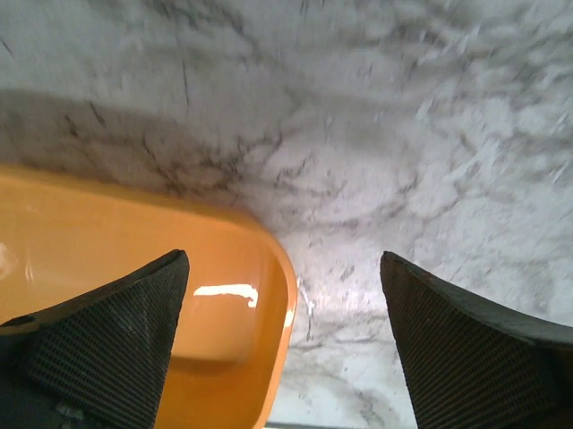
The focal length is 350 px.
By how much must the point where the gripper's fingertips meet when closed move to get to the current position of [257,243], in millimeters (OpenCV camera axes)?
(-15, 2, 105)

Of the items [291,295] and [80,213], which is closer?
[291,295]

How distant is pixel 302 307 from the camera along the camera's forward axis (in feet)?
0.89

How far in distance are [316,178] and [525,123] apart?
0.509 ft

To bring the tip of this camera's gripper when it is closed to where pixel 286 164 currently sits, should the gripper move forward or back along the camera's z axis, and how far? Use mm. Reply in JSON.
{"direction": "forward", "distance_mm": 97}

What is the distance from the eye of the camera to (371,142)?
246 mm

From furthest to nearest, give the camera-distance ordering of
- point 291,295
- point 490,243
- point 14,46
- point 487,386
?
1. point 490,243
2. point 14,46
3. point 291,295
4. point 487,386

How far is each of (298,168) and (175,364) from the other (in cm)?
17.9

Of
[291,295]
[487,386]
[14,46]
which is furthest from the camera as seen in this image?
[14,46]

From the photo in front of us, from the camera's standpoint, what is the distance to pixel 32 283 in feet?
0.84

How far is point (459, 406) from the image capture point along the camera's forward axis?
80 millimetres

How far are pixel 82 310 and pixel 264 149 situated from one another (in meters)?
0.18

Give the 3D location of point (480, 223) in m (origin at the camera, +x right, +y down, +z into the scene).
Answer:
(0.145, 0.006, 0.261)

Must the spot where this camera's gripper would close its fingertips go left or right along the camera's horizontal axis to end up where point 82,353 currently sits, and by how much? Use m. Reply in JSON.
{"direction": "left", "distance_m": 0.038}

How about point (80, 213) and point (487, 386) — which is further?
point (80, 213)

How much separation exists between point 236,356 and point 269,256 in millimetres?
85

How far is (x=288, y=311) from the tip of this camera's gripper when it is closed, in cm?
6.5

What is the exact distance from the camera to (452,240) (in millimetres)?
263

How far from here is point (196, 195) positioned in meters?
0.25

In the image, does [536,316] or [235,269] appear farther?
[536,316]

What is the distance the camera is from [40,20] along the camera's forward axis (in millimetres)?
222

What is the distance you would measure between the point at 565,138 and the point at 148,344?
0.30m

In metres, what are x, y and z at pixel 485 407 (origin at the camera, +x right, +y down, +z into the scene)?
(0.041, 0.039, 0.071)

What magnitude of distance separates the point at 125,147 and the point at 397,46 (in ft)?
0.65

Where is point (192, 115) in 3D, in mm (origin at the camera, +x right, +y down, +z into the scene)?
(-64, -68, 238)

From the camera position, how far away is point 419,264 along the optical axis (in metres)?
0.27

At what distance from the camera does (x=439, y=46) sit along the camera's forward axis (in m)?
0.23
